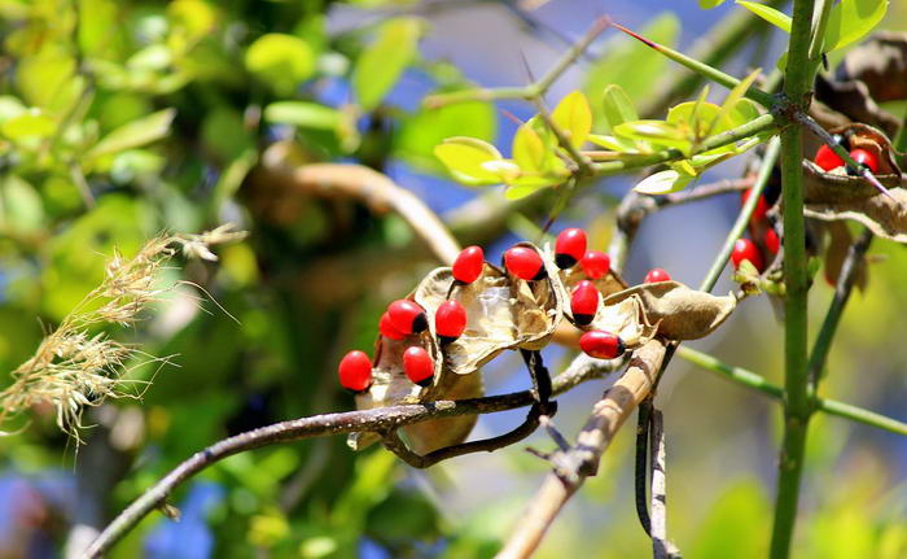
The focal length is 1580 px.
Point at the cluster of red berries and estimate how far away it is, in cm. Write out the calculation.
Location: (456, 314)
Edges: (340, 363), (666, 273)
Size in the image = sqrt((666 - 340)^2 + (363 - 273)^2) = 338 px
True size ≈ 5.8 cm
Depth = focal length * true size / size in the image = 1580 * 5.8 / 338 = 27.1 cm
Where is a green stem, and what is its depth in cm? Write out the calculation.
Location: (702, 147)
Edges: (595, 174), (776, 122)
Size in the image = sqrt((776 - 595)^2 + (174 - 122)^2) = 188 px
True size ≈ 3.0 cm
Depth = focal length * true size / size in the image = 1580 * 3.0 / 188 = 25.2 cm
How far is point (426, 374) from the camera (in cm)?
26.1
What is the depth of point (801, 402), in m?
0.315
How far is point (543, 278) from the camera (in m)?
0.272
